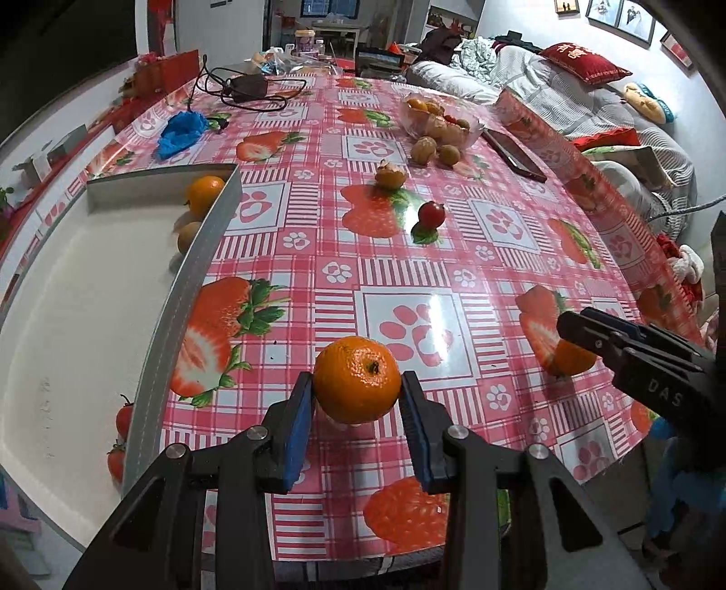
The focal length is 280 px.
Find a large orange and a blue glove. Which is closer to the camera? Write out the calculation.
Large orange: at (356, 377), depth ~ 9.8 cm
Blue glove: at (185, 128), depth ~ 27.1 cm
Comparison: 9.8 < 27.1
Closer: large orange
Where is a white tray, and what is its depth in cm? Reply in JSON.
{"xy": [125, 213], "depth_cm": 19.3}
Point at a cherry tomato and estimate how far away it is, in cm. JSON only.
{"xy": [432, 213], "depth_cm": 21.3}
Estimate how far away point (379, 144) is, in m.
0.301
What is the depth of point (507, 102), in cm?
48.6
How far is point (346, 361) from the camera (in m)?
0.101
